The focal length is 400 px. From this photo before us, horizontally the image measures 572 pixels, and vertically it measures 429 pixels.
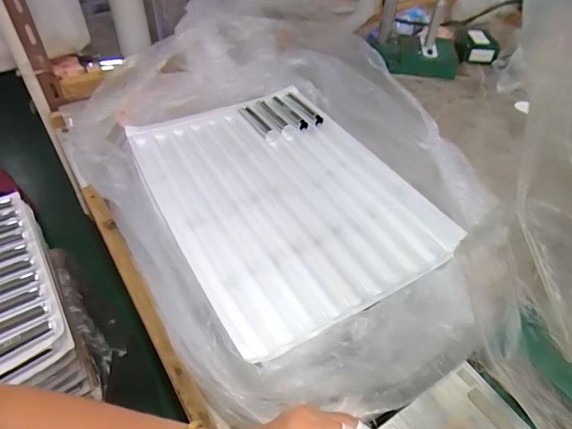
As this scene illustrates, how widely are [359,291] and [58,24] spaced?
0.698m

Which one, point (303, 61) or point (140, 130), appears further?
point (303, 61)

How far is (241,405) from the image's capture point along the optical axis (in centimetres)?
38.4

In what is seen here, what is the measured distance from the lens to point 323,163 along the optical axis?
0.611 m

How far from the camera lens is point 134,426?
307mm

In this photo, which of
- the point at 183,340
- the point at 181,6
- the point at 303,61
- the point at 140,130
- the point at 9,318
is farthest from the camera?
the point at 181,6

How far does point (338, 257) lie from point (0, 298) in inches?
17.79

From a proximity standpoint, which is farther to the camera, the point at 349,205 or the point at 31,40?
the point at 31,40

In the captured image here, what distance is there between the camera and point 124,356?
0.770 metres

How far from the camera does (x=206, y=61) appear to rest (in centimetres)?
74.0

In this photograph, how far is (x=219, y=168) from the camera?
1.947 ft

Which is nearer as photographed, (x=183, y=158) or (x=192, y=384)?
(x=192, y=384)

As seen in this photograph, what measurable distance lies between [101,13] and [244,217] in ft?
2.823

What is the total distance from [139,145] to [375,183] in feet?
1.197

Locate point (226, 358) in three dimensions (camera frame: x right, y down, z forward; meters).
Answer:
(-0.060, 0.146, 0.406)

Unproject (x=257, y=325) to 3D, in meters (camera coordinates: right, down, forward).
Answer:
(-0.029, 0.115, 0.418)

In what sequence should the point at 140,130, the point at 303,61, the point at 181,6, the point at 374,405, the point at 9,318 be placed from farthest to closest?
the point at 181,6 → the point at 303,61 → the point at 140,130 → the point at 9,318 → the point at 374,405

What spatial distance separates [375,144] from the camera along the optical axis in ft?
2.186

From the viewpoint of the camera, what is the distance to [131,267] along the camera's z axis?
19.15 inches

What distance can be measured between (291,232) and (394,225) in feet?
0.455

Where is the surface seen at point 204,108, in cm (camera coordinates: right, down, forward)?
(-13.9, -18.1, 68.5)

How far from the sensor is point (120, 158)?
63.6cm

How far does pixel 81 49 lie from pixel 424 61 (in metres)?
0.735
